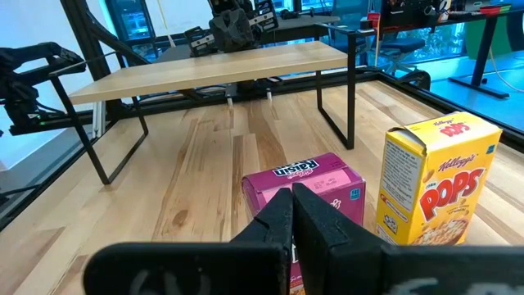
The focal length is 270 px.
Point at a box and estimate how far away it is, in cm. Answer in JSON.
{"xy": [439, 150], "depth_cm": 18.7}
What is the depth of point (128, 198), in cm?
39.3
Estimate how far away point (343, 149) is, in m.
0.442
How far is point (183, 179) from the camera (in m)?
0.420
